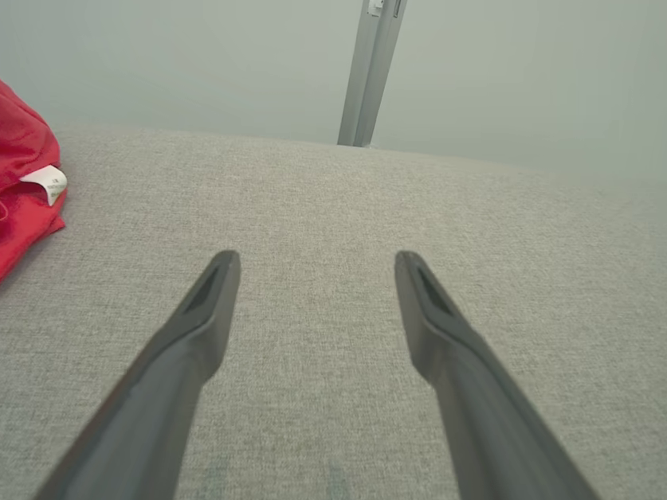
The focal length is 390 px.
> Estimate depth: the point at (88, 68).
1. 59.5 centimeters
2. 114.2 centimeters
1.
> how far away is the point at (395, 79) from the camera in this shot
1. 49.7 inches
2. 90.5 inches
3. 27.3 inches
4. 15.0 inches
3.
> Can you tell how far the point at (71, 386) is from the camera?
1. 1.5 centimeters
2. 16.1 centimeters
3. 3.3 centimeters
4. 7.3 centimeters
2.
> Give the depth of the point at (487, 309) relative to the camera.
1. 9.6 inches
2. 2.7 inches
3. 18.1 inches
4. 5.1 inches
1.
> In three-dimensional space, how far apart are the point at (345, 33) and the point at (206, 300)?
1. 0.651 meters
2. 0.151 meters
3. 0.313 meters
1.
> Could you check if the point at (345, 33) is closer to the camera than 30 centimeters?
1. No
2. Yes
1.
